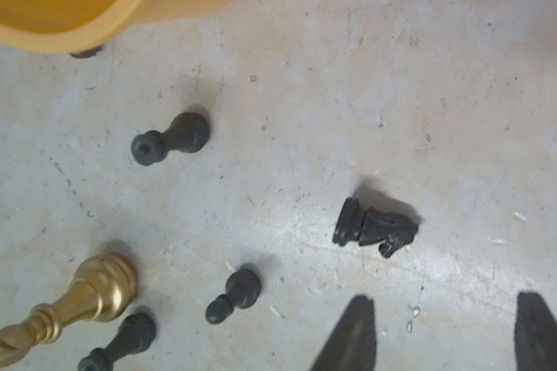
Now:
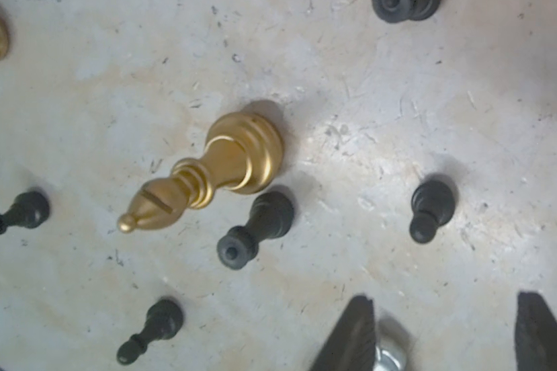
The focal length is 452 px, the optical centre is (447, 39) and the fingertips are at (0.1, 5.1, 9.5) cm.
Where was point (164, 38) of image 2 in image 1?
[40, 213]
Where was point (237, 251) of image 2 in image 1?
[93, 370]
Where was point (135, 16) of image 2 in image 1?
[18, 202]
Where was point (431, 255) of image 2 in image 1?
[256, 331]
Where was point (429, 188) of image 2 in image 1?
[236, 277]
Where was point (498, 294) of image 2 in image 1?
[310, 350]
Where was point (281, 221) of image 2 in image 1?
[141, 336]
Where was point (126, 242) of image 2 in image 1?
out of view
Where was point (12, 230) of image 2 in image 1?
out of view
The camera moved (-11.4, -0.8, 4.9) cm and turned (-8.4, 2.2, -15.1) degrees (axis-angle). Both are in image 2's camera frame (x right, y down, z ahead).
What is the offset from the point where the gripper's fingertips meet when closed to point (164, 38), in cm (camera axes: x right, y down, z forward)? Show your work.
Match in image 1: (40, 213)
Lens distortion: small
With the camera's turn undone = (40, 213) rotated by (8.4, -2.2, 15.1) degrees = (-4, 33)
Disparity in x = -4 − 164 = -168 px
Pixels from centre = -4 − 447 = -451 px
Depth = (focal length × move right − pixels from centre × move ahead) / disparity = (452 × (-11.4) − (-451) × 4.9) / (-168) = (-5152.8 − (-2209.9)) / (-168) = -2942.9 / (-168) = 17.5 cm
Right of the camera = (x − centre x) × depth / focal length = (164 − 447) × 17.5 / 452 = -11.0 cm
Down from the camera = (y − centre y) × depth / focal length = (38 − 39) × 17.5 / 452 = 0.0 cm
Offset = (right, down, depth) − fingertips = (-11.0, 0.0, 17.5) − (0.1, 5.1, 9.5) = (-11.1, -5.1, 8.0) cm
Between the fingers? no
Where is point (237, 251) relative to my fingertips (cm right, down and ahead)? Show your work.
Match in image 1: (93, 370)
Lens distortion: small
With the camera's turn undone = (93, 370) rotated by (8.4, -2.2, 15.1) degrees = (29, 190)
Disparity in x = 29 − 237 = -208 px
Pixels from centre = 29 − 447 = -418 px
Depth = (focal length × move right − pixels from centre × move ahead) / disparity = (452 × (-11.4) − (-418) × 4.9) / (-208) = (-5152.8 − (-2048.2)) / (-208) = -3104.6 / (-208) = 14.9 cm
Right of the camera ≈ -6.9 cm
Down from the camera ≈ 6.5 cm
Offset = (right, down, depth) − fingertips = (-6.9, 6.5, 14.9) − (0.1, 5.1, 9.5) = (-7.0, 1.4, 5.4) cm
Between the fingers? no
